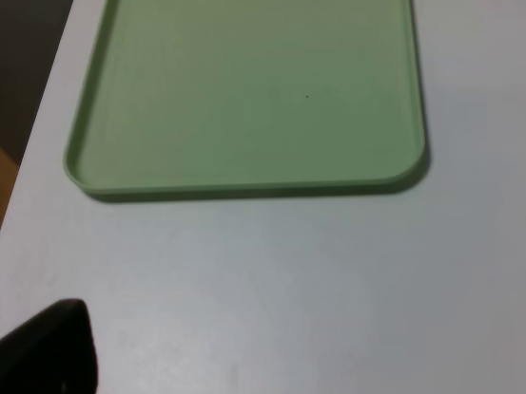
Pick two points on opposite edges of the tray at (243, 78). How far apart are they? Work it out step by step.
Actual size ≈ 25.9 cm
Edges: (86, 81), (418, 81)
Size in pixels = 418 - 86 = 332 px
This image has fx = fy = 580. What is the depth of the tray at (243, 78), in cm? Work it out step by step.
Depth = focal length * actual size / size in pixels = 580 * 25.9 / 332 = 45.2 cm
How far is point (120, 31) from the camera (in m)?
0.496
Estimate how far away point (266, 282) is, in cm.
36.6
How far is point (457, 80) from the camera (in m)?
0.438
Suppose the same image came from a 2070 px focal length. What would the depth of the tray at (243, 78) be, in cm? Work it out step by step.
Depth = focal length * actual size / size in pixels = 2070 * 25.9 / 332 = 161.5 cm
